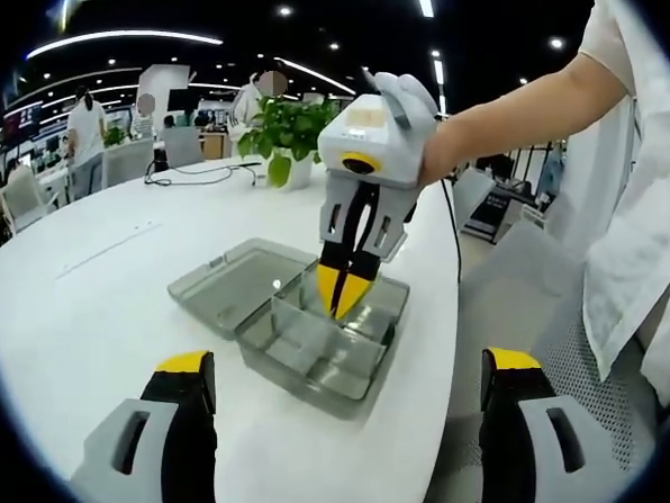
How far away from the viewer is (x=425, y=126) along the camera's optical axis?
0.414 ft

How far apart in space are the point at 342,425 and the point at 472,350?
0.179 metres

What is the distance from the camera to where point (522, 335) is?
7.01 inches

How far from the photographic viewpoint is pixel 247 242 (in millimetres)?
327

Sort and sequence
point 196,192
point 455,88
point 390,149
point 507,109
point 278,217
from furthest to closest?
point 455,88 > point 196,192 > point 278,217 > point 507,109 > point 390,149

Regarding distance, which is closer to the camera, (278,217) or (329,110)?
(278,217)

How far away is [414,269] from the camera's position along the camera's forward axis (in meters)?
0.381

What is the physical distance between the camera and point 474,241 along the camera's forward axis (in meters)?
2.426

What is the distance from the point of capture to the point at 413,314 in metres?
0.284

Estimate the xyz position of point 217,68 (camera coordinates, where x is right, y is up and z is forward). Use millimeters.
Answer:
(-2664, 4025, 3575)

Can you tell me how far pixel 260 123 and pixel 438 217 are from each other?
62.8 centimetres

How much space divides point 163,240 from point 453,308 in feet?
1.621

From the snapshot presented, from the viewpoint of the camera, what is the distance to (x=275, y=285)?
0.868 ft

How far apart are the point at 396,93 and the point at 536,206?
9.473 ft

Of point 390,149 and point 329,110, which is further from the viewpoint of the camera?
point 329,110

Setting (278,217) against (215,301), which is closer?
(215,301)

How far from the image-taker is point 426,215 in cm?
66.4

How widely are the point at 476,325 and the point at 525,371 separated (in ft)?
0.740

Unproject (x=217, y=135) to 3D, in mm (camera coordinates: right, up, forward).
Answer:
(-2233, 2160, 3680)

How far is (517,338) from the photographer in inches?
7.15

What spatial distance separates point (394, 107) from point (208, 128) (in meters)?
5.108

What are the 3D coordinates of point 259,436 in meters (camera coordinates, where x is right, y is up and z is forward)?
(-0.060, -0.141, 0.134)

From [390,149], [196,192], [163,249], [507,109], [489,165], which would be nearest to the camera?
[390,149]
